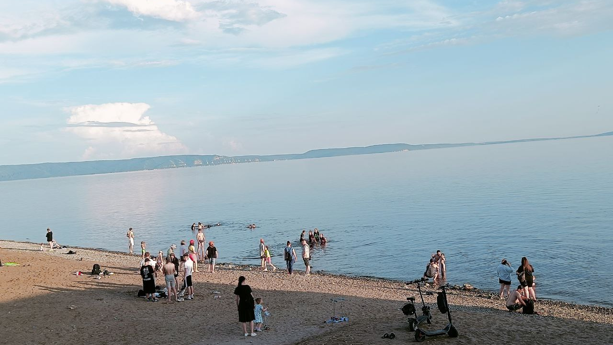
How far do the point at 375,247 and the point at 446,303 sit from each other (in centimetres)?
2330

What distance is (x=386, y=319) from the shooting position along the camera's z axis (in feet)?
44.4

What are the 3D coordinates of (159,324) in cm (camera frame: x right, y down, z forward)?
(-450, 465, 1462)

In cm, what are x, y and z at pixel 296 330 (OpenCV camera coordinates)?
(-28, 455, 1374)

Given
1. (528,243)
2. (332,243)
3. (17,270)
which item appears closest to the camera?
(17,270)

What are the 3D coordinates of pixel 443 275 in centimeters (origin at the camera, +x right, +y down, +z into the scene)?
(680, 511, 2361)

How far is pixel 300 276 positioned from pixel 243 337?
35.4 ft

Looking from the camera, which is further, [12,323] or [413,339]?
[12,323]

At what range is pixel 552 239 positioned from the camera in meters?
32.2

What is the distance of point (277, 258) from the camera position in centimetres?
3234

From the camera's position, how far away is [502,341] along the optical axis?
37.0 ft

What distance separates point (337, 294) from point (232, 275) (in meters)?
6.64

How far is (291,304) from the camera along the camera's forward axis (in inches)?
667

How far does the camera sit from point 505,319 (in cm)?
1354

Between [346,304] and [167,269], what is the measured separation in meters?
6.35

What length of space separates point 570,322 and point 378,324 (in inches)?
220

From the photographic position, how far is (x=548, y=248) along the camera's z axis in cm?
2975

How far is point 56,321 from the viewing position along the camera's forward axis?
14758 millimetres

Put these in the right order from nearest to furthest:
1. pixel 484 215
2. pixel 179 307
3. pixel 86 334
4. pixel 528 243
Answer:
pixel 86 334
pixel 179 307
pixel 528 243
pixel 484 215

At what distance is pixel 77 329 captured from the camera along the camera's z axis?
14070 mm

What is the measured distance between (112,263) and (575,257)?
26.5 m

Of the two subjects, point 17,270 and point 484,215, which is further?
point 484,215

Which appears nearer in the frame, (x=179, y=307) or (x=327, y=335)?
(x=327, y=335)
